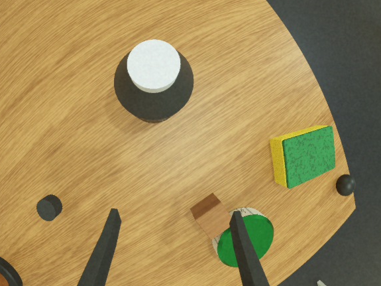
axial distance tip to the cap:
4.7 centimeters
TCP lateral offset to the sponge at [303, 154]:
right by 16.5 centimeters
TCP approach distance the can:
4.6 centimeters
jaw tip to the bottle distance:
9.1 centimeters
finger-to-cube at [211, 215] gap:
10.2 centimeters
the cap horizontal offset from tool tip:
left by 16.1 centimeters
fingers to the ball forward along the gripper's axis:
9.2 centimeters
